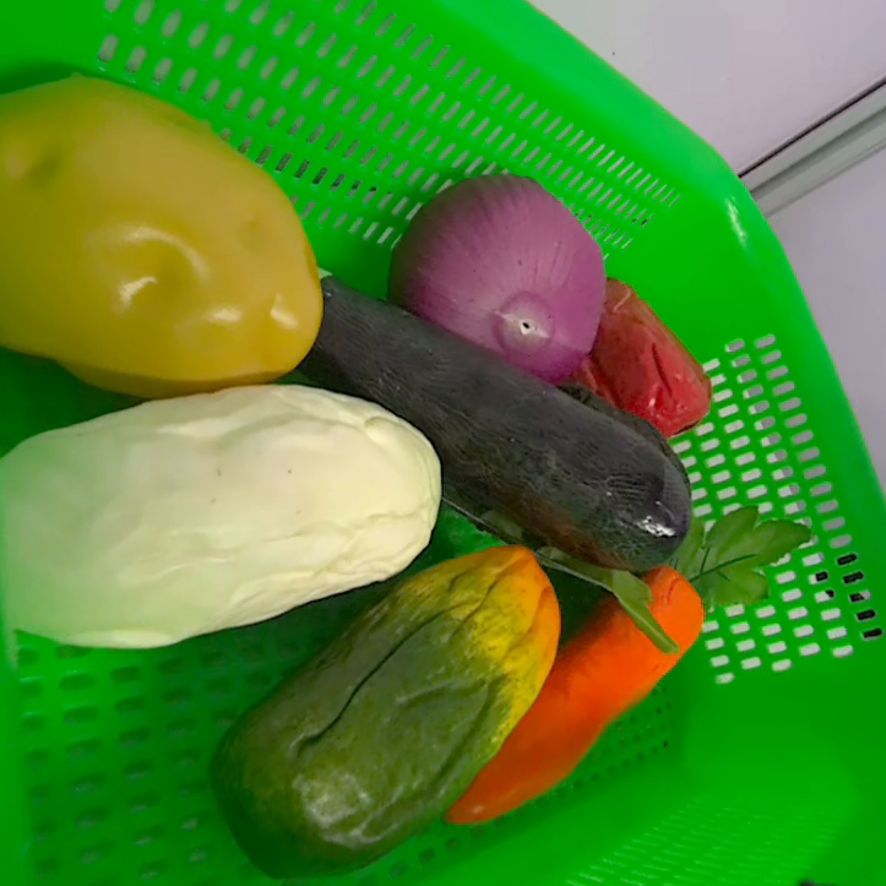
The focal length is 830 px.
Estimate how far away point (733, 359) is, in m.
0.37
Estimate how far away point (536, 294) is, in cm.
26.6
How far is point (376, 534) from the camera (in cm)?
20.9
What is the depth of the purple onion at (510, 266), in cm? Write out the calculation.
Physical size ≈ 7.0 cm
Edges: (414, 217), (600, 312)
Size in the image = √((600 - 414)² + (312 - 217)²) = 209 px
Depth = focal length × physical size / size in the image = 830 × 7.0 / 209 = 27.8 cm
